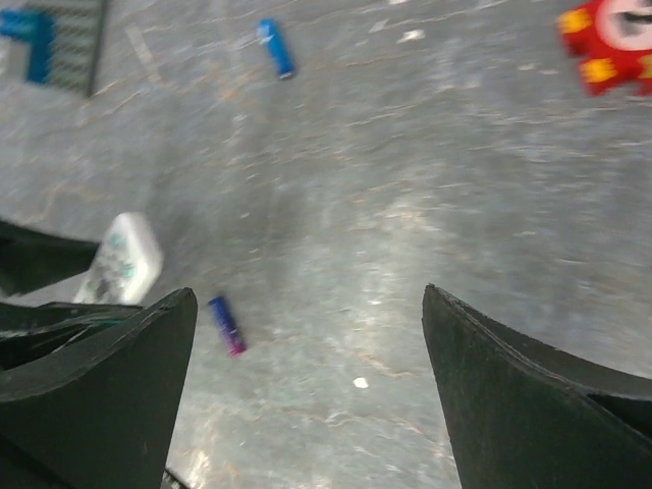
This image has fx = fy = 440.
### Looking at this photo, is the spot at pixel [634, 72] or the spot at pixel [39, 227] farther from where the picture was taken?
the spot at pixel [39, 227]

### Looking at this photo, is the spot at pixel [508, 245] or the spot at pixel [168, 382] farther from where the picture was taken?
the spot at pixel [508, 245]

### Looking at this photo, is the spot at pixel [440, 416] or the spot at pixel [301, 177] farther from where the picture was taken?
the spot at pixel [301, 177]

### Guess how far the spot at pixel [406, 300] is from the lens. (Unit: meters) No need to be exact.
about 0.25 m

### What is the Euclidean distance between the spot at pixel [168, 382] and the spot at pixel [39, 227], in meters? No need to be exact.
about 0.41 m

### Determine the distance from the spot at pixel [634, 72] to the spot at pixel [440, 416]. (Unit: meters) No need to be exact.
about 0.19 m

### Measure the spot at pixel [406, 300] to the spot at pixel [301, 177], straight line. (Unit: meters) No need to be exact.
about 0.10 m

